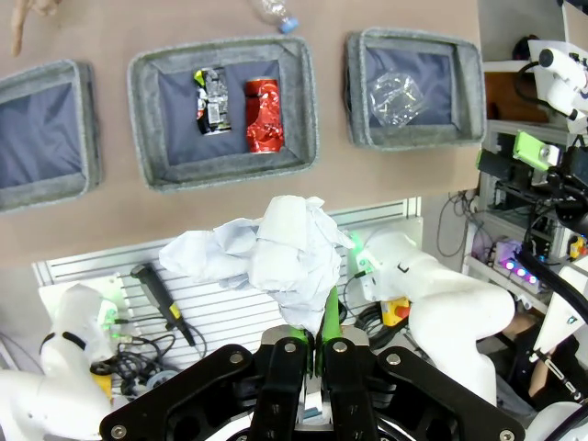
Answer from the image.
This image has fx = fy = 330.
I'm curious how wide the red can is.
Around 5.5 cm across.

